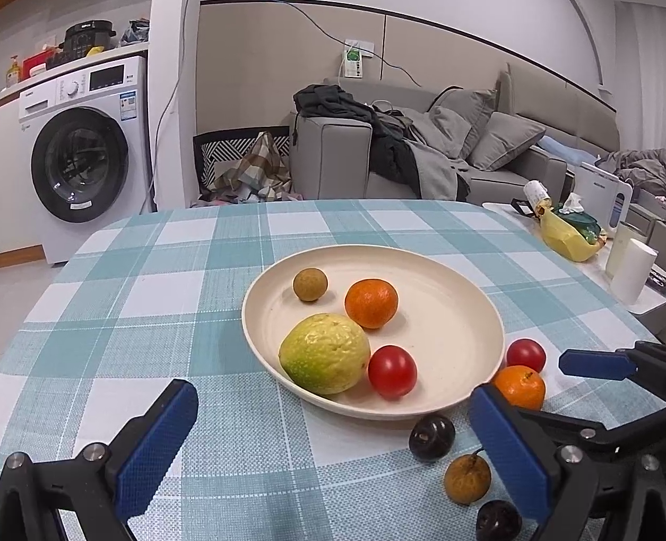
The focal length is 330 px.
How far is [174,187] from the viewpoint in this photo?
118.7cm

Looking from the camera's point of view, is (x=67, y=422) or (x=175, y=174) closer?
(x=67, y=422)

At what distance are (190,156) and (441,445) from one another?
5.081ft

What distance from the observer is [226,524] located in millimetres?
116

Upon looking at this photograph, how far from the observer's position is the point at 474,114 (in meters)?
1.336

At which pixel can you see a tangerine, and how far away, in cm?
(371, 303), 23.1 cm

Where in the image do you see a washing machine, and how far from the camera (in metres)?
(82,162), 1.062 metres

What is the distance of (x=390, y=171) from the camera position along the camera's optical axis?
1137 millimetres

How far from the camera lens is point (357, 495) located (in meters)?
0.138

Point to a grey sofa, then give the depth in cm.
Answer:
(331, 159), 107.9 cm

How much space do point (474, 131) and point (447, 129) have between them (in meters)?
0.175

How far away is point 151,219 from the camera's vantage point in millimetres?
436

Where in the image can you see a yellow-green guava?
(325, 353)

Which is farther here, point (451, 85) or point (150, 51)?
point (451, 85)

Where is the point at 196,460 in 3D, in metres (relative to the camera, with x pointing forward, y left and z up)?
(0.146, 0.075, -0.103)

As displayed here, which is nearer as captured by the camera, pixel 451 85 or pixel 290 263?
pixel 290 263

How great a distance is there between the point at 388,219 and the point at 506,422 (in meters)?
0.410

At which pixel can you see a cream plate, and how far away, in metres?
[453,326], 0.256 metres

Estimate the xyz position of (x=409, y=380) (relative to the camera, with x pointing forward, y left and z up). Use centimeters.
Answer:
(18.0, -4.5, -6.4)

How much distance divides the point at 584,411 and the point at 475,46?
2.246 meters

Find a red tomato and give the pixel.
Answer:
(392,372)

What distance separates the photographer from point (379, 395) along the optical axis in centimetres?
19.3

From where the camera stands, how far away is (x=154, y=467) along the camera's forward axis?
6.8cm
